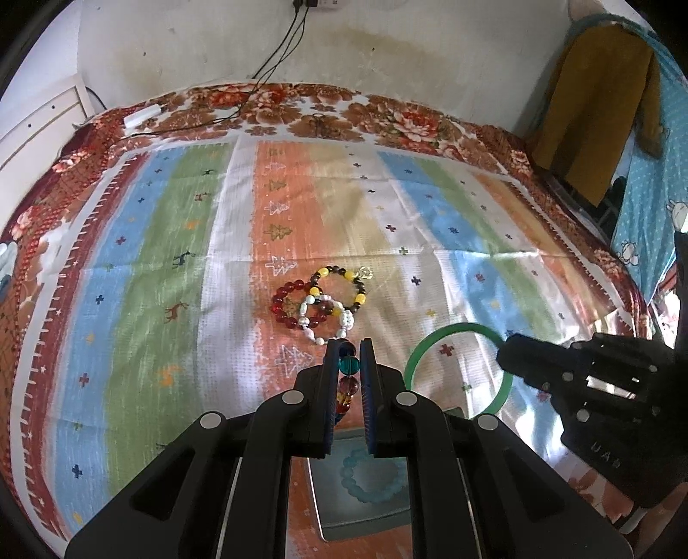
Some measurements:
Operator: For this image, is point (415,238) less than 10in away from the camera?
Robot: no
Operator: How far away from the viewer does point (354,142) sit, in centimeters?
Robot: approximately 67.9cm
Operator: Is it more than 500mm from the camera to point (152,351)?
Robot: no
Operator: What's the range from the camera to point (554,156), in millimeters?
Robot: approximately 811mm
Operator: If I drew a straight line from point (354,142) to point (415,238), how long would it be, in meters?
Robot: approximately 0.411m
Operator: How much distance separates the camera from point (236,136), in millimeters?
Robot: approximately 570mm
